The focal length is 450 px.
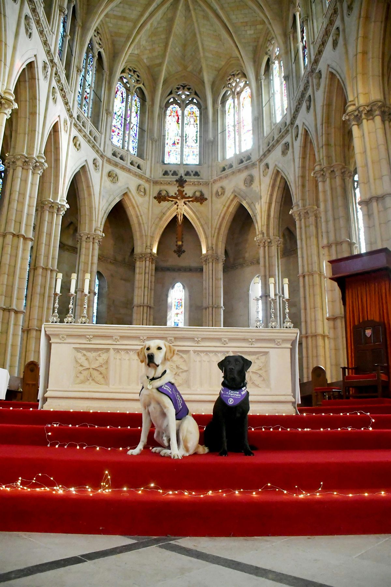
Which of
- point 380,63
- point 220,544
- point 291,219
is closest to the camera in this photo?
point 220,544

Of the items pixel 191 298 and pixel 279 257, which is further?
pixel 191 298

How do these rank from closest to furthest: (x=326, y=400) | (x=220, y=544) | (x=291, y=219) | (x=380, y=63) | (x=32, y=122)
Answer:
(x=220, y=544) → (x=326, y=400) → (x=380, y=63) → (x=32, y=122) → (x=291, y=219)

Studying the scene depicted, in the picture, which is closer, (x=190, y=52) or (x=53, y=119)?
(x=53, y=119)

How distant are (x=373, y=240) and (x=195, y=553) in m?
8.92

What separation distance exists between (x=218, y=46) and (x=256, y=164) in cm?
701

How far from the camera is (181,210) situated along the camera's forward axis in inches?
554

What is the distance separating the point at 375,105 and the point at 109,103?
43.1 feet

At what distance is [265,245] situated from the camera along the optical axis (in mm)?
18406

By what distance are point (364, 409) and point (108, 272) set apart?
17174 millimetres

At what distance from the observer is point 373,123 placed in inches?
409

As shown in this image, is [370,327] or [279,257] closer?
[370,327]

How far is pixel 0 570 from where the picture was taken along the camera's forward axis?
1830 mm

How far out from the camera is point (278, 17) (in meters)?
17.9

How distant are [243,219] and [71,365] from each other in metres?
17.5

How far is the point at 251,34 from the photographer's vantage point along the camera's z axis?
790 inches

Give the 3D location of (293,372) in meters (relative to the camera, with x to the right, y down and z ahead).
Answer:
(1.48, 1.18, 6.70)

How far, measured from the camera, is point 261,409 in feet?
21.0

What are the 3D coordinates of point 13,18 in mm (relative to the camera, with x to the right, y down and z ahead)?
(-4544, -6875, 11148)

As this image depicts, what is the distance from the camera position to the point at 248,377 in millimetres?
6574

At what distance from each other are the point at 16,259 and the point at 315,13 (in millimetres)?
12148

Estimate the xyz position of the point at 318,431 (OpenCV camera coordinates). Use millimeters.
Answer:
(1058, 1186, 3832)

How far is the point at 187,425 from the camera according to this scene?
341cm
